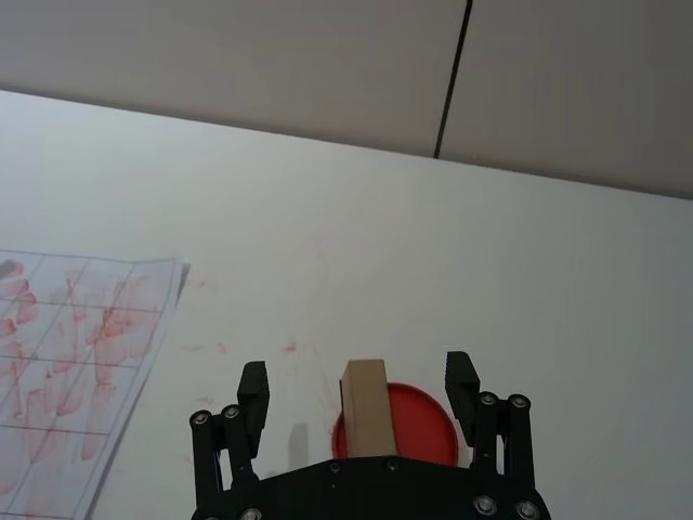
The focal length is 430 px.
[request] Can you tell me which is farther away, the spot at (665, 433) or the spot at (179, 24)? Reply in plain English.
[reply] The spot at (179, 24) is more distant.
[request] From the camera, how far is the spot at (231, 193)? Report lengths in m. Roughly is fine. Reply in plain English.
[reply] Roughly 0.35 m from the viewpoint.
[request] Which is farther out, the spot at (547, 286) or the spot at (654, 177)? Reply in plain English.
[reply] It would be the spot at (654, 177).
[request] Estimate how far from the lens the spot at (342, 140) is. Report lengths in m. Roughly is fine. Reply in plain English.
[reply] The depth is 0.42 m.
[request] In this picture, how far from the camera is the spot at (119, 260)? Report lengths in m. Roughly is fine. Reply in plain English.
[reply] The depth is 0.31 m.
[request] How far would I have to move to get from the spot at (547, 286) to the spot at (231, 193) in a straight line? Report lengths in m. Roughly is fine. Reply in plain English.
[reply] Estimated: 0.26 m.
